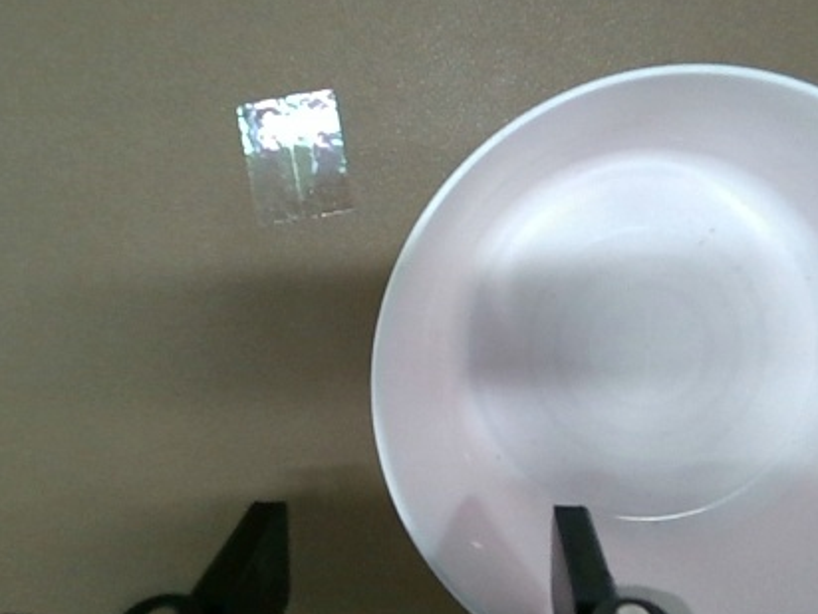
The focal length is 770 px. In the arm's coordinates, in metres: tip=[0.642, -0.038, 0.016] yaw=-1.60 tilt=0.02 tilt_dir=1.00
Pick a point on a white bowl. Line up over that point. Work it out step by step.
White bowl: at (695, 310)
Where the gripper would land: (426, 498)
Gap right in the picture ≈ 0.066 m
Gap up in the picture ≈ 0.045 m
Picture right, in the arm's axes = (cos(yaw), sin(yaw)) = (cos(-1.60), sin(-1.60)) = (-0.029, -1.000)
Picture up, in the arm's axes = (-sin(yaw), cos(yaw)) = (1.000, -0.029)
Move = gap right × picture right + gap up × picture up = 0.066 × (-0.029, -1.000) + 0.045 × (1.000, -0.029) = (0.043, -0.067) m
New position = tip + move = (0.642, -0.038) + (0.043, -0.067) = (0.685, -0.105) m
Distance to move = √(0.043² + (-0.067)²) = 0.080 m
Lined up already (within 0.02 m)? 0.080 ≥ 0.02, so no
